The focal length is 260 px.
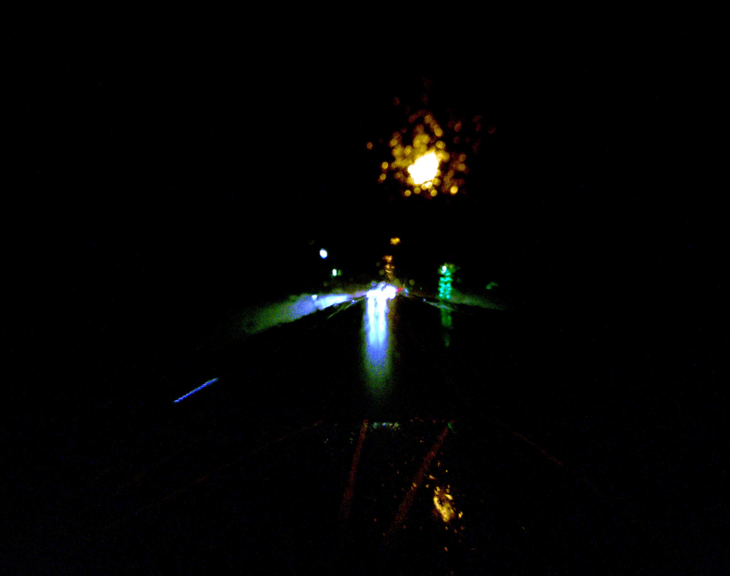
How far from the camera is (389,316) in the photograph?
47.8 ft

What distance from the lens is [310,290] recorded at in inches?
616

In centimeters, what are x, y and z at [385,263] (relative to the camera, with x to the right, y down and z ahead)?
(279, -397, 3721)

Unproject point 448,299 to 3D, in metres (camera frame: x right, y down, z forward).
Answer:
(7.37, 0.78, 23.02)

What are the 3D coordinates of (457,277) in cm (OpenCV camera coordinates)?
(738, -111, 2082)

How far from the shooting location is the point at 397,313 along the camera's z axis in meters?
15.7

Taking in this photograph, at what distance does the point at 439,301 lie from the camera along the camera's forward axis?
22.5 m

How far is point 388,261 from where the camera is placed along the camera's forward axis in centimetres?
3277

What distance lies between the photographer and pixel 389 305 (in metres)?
23.1

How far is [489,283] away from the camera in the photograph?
14658 millimetres

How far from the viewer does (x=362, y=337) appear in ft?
28.6

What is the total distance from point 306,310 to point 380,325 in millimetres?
4892

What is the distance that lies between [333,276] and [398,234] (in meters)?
9.22

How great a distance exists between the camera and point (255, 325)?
8184 mm

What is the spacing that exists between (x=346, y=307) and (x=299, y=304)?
8.47 meters

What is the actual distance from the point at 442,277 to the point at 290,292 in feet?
57.7
